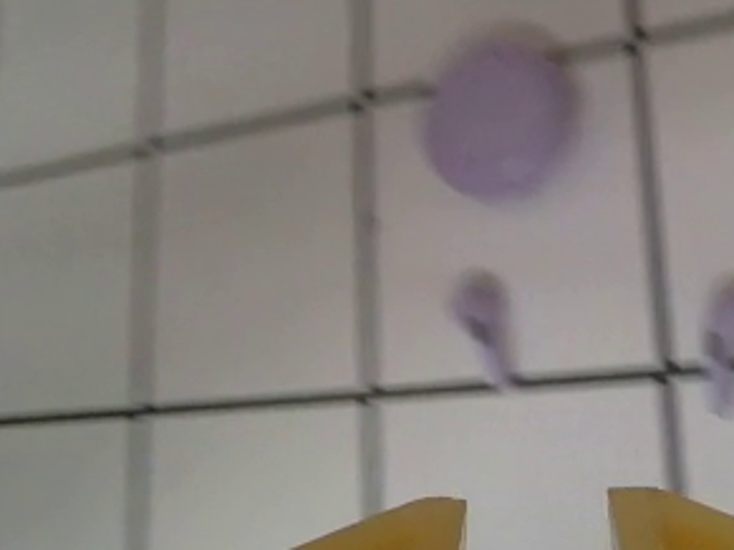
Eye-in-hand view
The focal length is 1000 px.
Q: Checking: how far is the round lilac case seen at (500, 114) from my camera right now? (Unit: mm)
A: The depth is 293 mm.
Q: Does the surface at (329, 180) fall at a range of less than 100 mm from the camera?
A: No
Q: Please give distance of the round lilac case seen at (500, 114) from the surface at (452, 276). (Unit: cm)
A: ~5.6 cm
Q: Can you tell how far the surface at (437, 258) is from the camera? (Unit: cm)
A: 32.3 cm from the camera.
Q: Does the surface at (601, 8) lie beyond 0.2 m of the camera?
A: Yes
